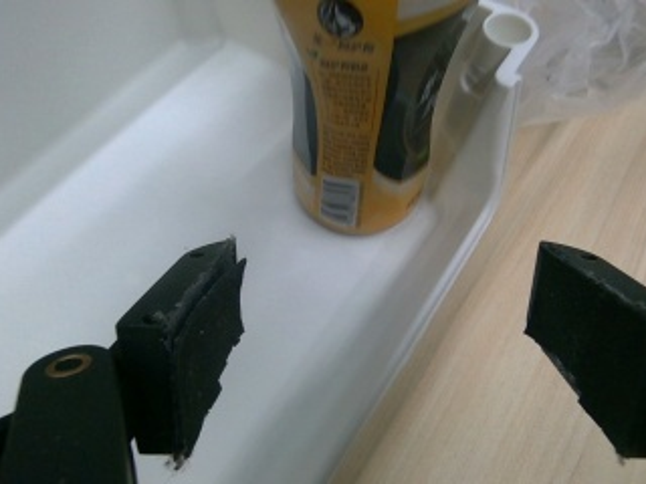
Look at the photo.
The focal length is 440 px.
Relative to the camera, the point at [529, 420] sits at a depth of 0.167 m.
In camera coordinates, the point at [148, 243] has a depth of 0.207 m.
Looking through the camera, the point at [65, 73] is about 0.216 m away.
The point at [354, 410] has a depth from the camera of 0.172 m.
